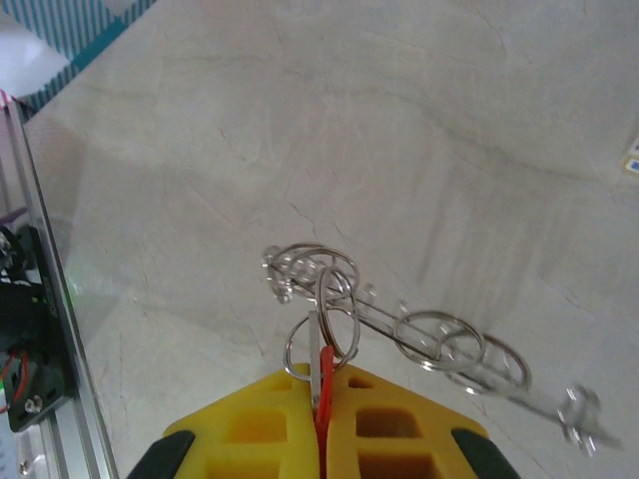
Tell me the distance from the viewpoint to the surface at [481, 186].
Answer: approx. 258mm
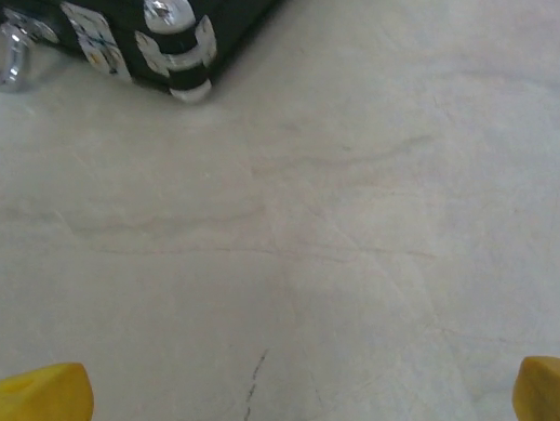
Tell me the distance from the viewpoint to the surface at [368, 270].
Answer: approx. 186mm
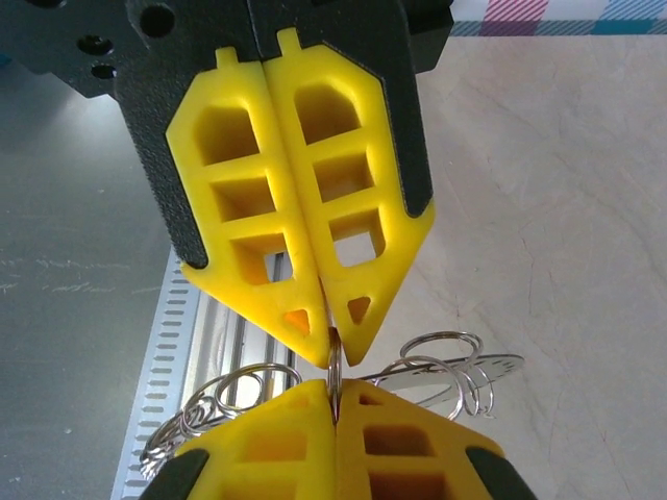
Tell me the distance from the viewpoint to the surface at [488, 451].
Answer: approx. 62mm
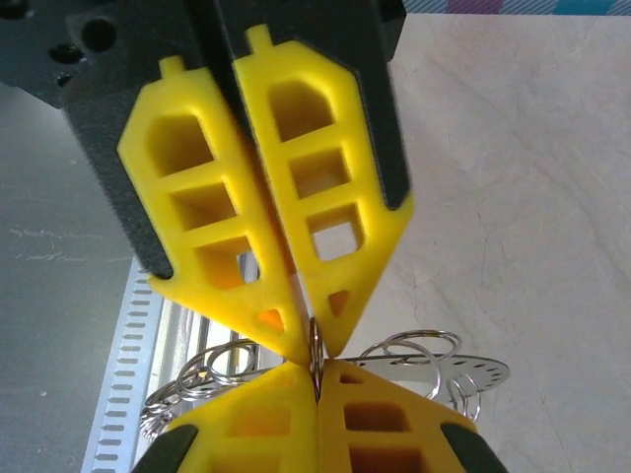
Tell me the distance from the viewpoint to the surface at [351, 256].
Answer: approx. 74mm
